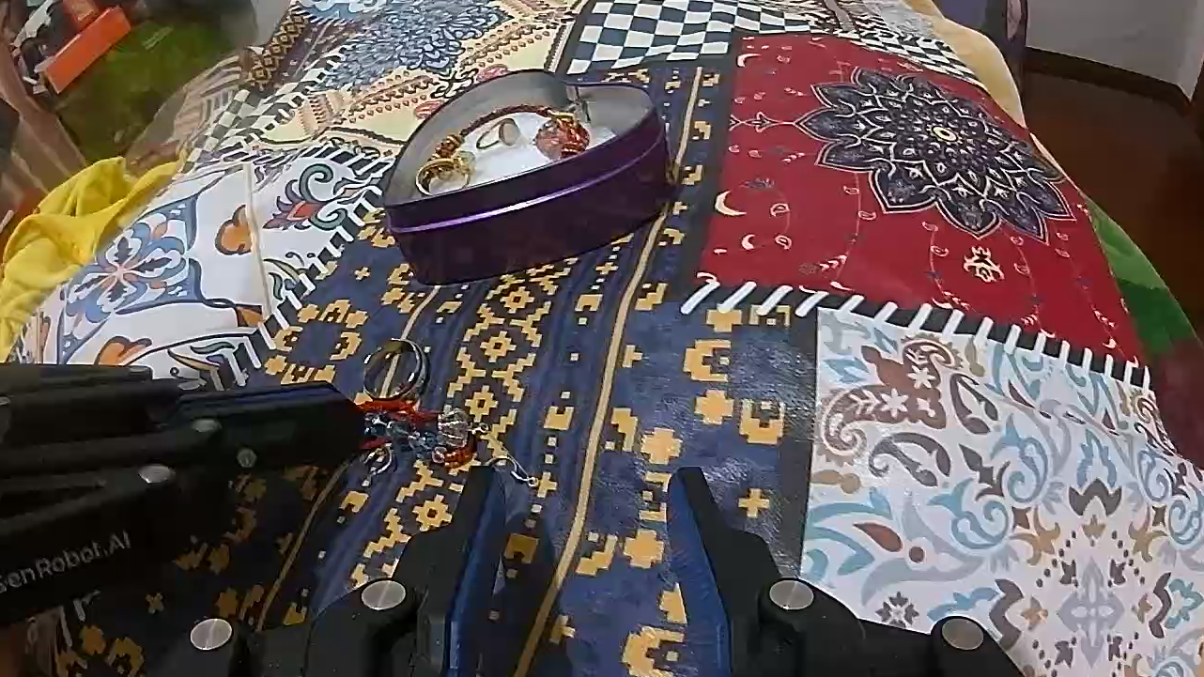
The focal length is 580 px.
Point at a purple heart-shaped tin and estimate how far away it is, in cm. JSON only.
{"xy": [538, 219], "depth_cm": 18.0}
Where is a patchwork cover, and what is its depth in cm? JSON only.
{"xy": [926, 173], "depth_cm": 17.7}
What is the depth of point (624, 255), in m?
0.183
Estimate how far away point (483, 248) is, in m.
0.186
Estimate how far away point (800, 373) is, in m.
0.133
